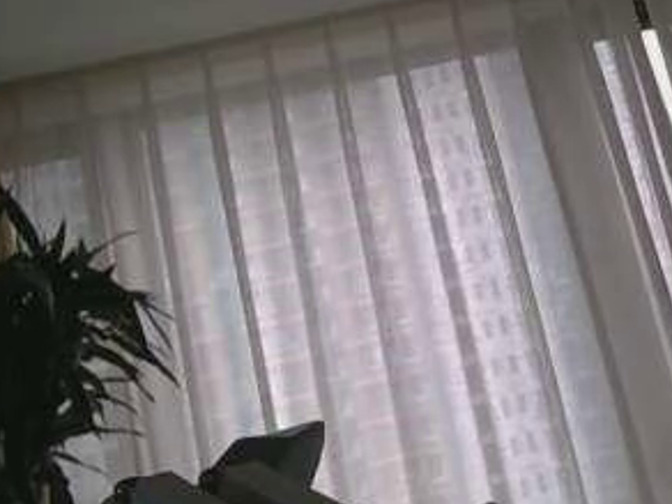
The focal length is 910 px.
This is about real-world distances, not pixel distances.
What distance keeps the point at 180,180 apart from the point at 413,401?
0.932 meters

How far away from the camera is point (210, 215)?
8.843 feet

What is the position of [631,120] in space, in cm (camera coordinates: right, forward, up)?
(87.1, 256.3, 38.8)

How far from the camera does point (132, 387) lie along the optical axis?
2.616 meters

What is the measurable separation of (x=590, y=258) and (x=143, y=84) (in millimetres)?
1415

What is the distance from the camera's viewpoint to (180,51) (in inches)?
110.02

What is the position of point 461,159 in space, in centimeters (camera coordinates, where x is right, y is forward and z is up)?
(36.8, 260.7, 26.8)

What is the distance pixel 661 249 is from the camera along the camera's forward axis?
2466 millimetres

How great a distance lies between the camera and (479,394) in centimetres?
246.0

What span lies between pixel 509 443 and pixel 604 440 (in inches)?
10.09

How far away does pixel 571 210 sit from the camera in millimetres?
2526

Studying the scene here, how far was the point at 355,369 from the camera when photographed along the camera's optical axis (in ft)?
8.296

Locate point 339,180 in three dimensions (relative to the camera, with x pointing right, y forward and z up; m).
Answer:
(0.018, 2.650, 0.207)

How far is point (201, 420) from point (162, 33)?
1065mm

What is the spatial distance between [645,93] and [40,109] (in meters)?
1.790

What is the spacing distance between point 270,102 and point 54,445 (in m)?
1.204

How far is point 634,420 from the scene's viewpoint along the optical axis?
93.64 inches

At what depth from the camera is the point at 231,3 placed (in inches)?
97.09
